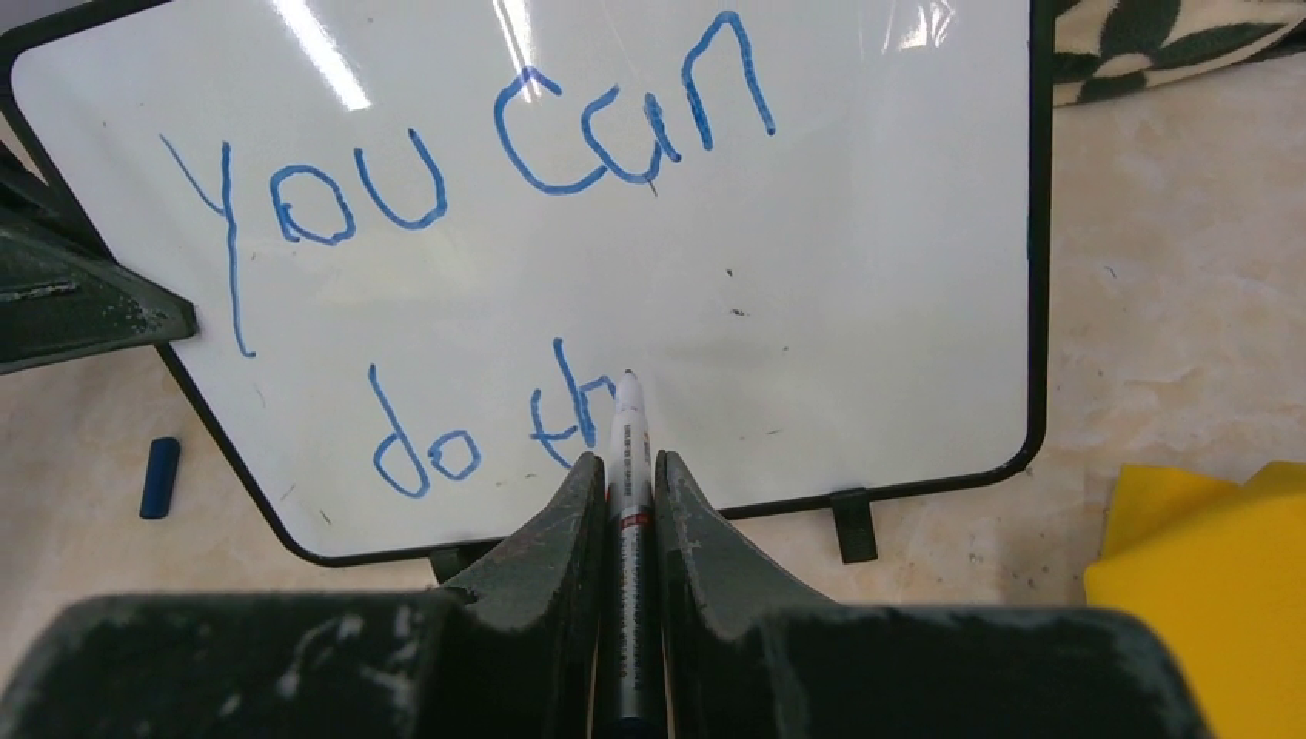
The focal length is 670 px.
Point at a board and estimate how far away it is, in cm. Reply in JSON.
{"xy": [473, 203], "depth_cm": 20.7}
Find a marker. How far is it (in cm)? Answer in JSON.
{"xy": [627, 685], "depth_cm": 8.0}
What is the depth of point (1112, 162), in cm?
30.7
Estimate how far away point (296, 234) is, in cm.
21.8
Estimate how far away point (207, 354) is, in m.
0.244
